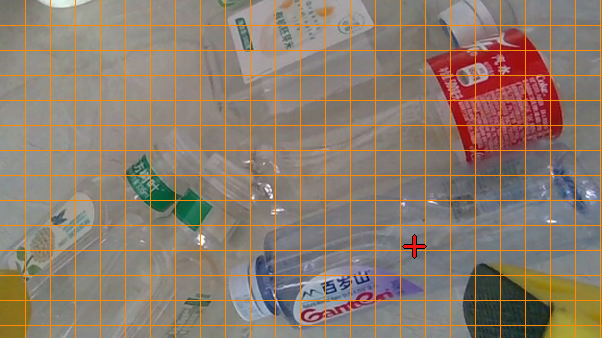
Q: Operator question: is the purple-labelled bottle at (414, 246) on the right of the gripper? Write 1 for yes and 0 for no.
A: 1
